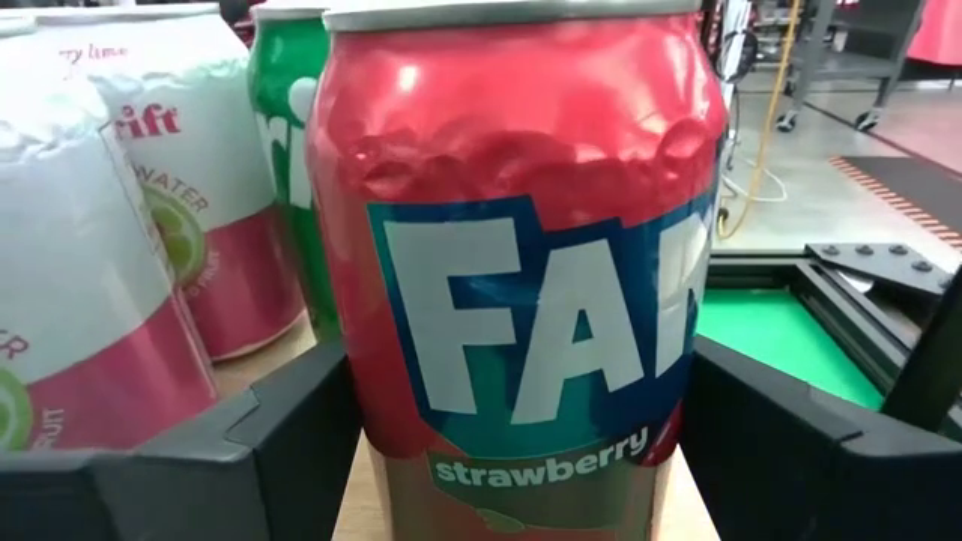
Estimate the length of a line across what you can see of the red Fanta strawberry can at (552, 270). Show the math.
True size ≈ 5.6 cm
Edges: (331, 270), (705, 270)
Apparent size = 705 − 331 = 374 px
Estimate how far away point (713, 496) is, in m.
0.085
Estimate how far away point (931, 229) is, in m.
2.045
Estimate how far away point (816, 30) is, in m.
3.095
